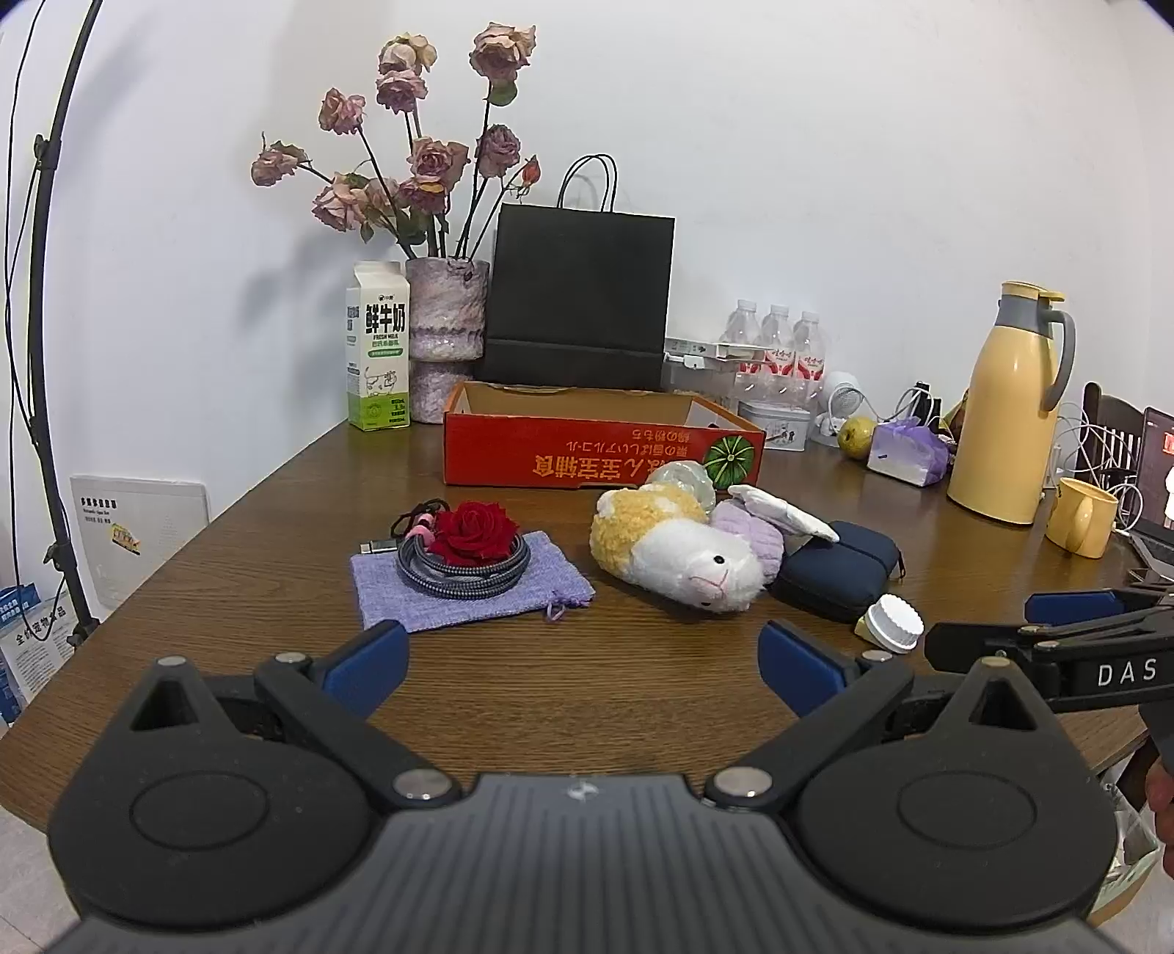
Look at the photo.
For someone facing the camera, would it be right to tell them the white jar lid is on their right compared to the plush hamster?
1. no
2. yes
1
Would a block dropped immediately to the image-right of the navy pouch crowd the space between the navy pouch and the red rose seen at (473, 531)?
1. yes
2. no
2
Panning which way, right or left, would bring the white jar lid through the centre of the view before it exits?
1. right
2. left
1
Moving the navy pouch only sideways to close the gap with the red rose seen at (473, 531), does it go left or right?
1. right
2. left
2
